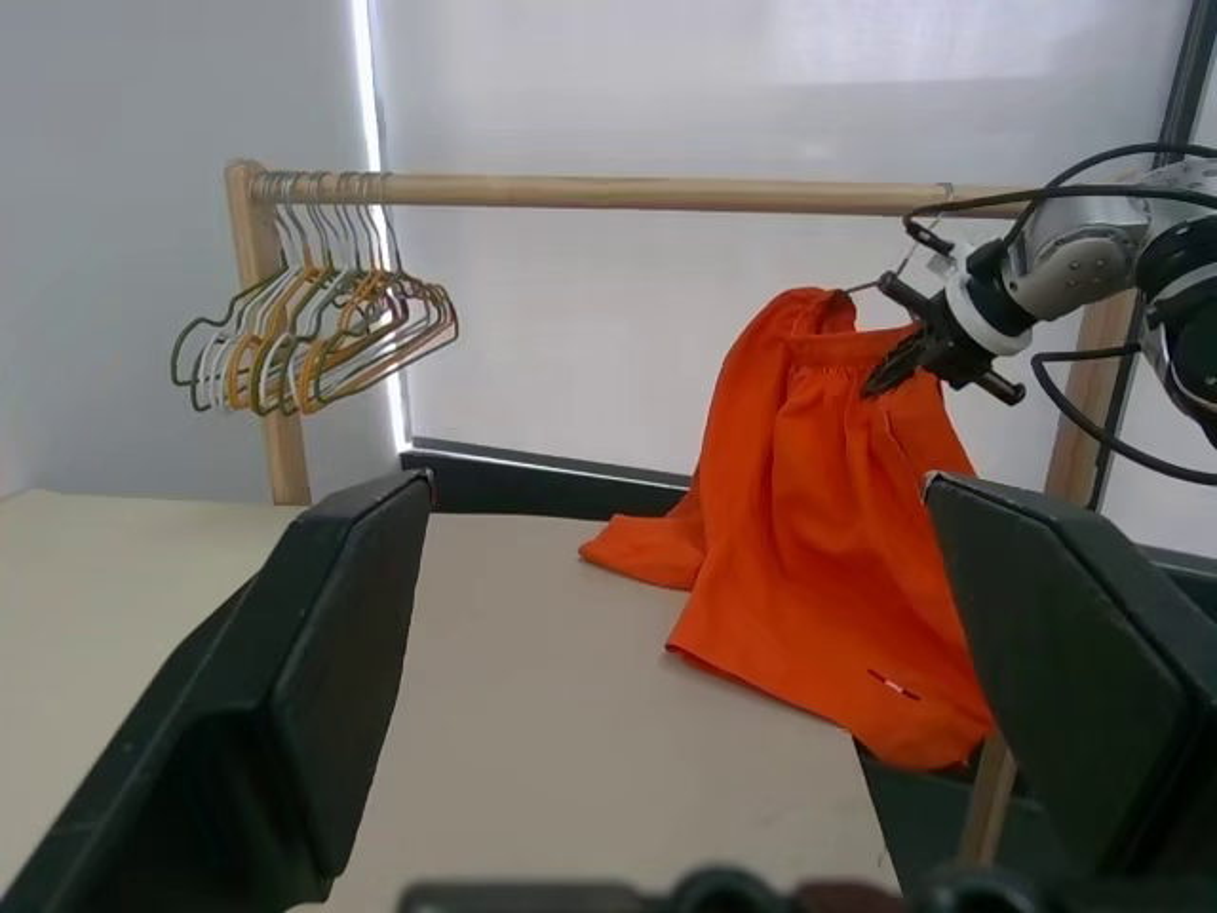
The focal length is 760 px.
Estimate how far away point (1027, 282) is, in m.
0.427
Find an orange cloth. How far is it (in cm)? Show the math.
Position in the image: (801, 543)
Endpoints: (751, 684), (948, 423)
Size in pixels = √((948 - 751)² + (684 - 423)²) = 327 px
Actual size ≈ 23.8 cm
Depth = focal length × actual size / size in pixels = 760 × 23.8 / 327 = 55.3 cm
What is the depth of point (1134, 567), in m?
0.072
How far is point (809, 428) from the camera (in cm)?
59.9
